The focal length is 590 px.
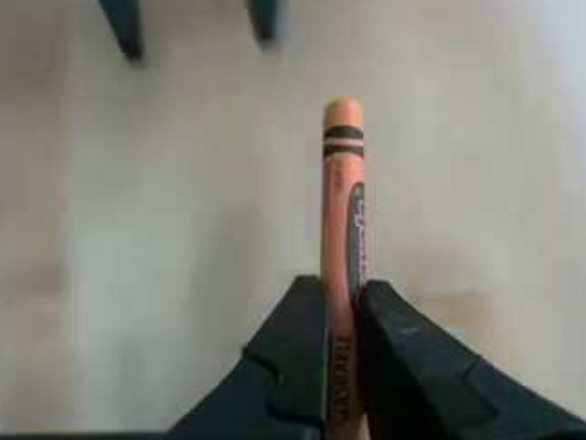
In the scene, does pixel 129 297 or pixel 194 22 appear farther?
pixel 194 22

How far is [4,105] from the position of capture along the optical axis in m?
0.145

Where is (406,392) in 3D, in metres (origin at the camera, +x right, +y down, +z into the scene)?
(0.014, 0.022, 0.074)

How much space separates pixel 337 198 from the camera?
0.107 meters

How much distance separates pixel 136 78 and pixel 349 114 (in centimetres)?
6.5

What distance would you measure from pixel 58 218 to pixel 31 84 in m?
0.039

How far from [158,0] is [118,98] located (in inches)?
1.31

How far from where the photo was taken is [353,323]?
9.7 cm

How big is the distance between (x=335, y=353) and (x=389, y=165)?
6.2cm

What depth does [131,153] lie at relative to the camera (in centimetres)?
14.1

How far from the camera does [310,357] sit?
0.075m

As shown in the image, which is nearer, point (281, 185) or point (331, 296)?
point (331, 296)

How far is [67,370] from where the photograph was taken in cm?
12.0

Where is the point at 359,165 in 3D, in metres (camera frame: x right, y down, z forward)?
(0.012, -0.010, 0.111)

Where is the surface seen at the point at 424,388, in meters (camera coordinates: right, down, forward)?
(0.015, 0.020, 0.068)

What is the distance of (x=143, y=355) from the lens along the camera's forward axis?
0.401ft

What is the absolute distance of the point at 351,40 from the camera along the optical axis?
15.8cm

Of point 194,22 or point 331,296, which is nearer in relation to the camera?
point 331,296

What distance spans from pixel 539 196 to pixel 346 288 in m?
0.067

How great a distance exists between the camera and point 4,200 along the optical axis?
13.5 centimetres

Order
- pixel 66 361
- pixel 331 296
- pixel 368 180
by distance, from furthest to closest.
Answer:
pixel 368 180 → pixel 66 361 → pixel 331 296

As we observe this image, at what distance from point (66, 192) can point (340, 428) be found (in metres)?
0.084

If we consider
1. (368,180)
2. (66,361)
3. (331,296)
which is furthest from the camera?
(368,180)
